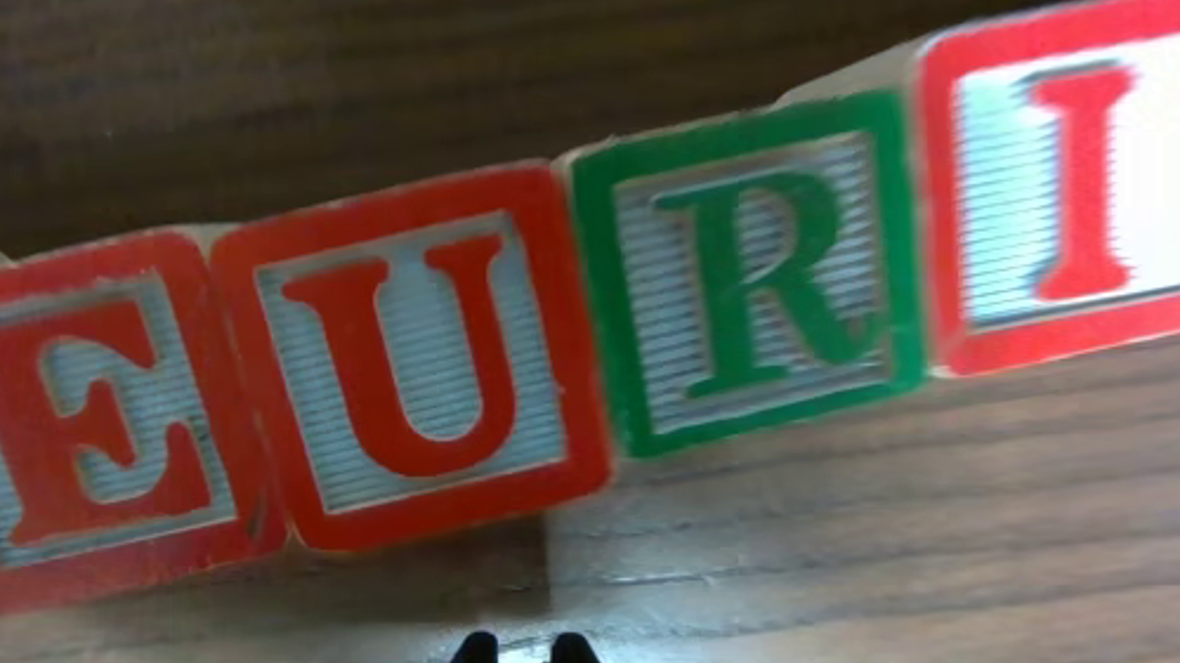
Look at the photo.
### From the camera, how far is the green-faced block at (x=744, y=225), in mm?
~67 millimetres.

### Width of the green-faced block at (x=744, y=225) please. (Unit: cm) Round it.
~3 centimetres.

